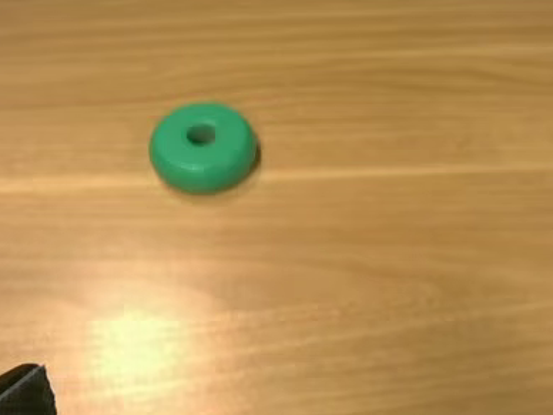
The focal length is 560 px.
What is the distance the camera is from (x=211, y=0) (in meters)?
0.420

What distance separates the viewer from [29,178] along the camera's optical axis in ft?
1.031

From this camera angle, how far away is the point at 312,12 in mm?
410

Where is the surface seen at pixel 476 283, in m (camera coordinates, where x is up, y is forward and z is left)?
(-0.037, 0.268, -0.098)

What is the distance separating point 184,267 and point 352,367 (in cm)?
9.4

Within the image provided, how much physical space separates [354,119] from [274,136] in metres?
0.051

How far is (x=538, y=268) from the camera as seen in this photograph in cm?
27.1

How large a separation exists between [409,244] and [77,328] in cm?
16.4

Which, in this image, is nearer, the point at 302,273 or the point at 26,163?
the point at 302,273

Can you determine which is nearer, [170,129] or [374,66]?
[170,129]

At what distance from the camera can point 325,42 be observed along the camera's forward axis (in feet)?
1.273

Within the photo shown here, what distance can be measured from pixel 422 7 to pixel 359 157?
16.6 centimetres

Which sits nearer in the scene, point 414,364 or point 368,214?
point 414,364

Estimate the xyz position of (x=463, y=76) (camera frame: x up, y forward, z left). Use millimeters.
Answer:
(87, 363, -125)

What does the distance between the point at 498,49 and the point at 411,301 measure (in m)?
0.217

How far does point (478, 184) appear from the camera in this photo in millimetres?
306

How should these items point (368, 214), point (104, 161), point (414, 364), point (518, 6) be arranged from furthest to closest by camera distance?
point (518, 6) → point (104, 161) → point (368, 214) → point (414, 364)

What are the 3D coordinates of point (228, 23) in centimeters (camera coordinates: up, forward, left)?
(13.2, 40.2, 3.4)

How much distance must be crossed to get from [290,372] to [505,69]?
25.6cm

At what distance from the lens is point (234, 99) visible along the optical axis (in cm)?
35.3

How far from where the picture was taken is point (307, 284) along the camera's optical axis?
269mm

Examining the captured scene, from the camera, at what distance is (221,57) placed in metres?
0.379

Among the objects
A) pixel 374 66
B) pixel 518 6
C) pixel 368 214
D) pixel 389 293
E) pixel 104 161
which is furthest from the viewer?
pixel 518 6
